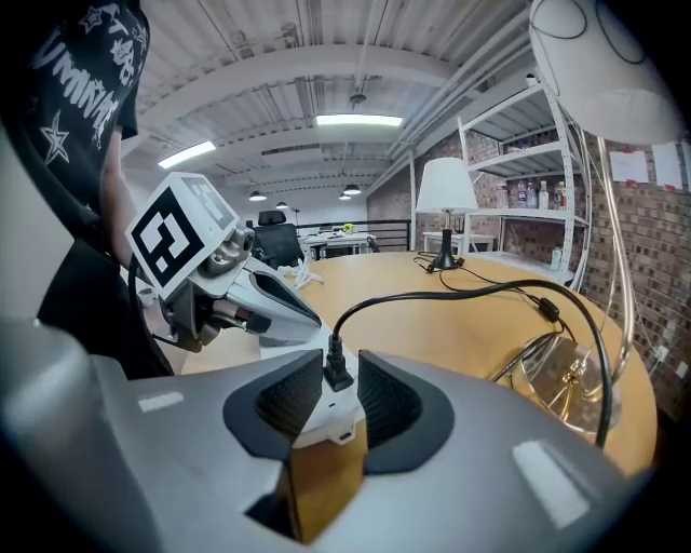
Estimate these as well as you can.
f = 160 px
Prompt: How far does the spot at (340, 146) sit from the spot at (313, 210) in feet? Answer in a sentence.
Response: A straight line from the spot at (313, 210) to the spot at (340, 146) would be 7.1 feet long.

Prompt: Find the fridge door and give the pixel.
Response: I can't spot any fridge door.

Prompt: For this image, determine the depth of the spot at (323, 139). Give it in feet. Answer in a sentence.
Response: From the lens, the spot at (323, 139) is about 8.0 feet away.

